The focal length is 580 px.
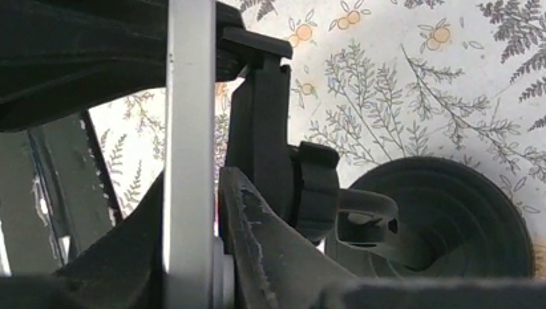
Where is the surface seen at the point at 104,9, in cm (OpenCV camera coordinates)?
(-4.3, -3.7, 14.0)

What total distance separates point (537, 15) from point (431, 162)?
106 millimetres

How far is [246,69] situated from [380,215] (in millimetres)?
74

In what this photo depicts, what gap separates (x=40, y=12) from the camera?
126mm

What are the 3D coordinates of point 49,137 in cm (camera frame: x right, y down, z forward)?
(-20.4, -1.5, 50.6)

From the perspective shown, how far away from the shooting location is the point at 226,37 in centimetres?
15.8

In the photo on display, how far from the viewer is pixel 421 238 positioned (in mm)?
344

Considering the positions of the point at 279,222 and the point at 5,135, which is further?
the point at 5,135

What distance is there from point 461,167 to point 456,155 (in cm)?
1.4

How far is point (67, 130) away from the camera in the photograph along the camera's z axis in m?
0.498

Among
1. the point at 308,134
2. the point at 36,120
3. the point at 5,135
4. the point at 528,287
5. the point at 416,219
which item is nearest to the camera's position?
the point at 528,287

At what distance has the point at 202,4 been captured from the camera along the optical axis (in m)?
0.090

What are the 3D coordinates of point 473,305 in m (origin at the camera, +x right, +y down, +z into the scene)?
(0.011, 0.009, 0.035)

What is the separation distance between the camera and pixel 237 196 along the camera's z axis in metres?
0.122

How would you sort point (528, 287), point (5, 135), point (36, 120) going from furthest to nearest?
1. point (5, 135)
2. point (36, 120)
3. point (528, 287)

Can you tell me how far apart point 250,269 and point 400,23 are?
0.326m

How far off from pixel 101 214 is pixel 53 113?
30.4 cm

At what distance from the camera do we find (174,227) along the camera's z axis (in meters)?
0.083

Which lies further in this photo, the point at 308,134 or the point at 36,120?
the point at 308,134

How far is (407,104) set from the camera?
37.0 centimetres

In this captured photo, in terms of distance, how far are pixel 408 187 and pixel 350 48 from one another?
0.345 feet

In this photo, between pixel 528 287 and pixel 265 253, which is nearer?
pixel 528 287

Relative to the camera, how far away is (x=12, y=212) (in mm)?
504
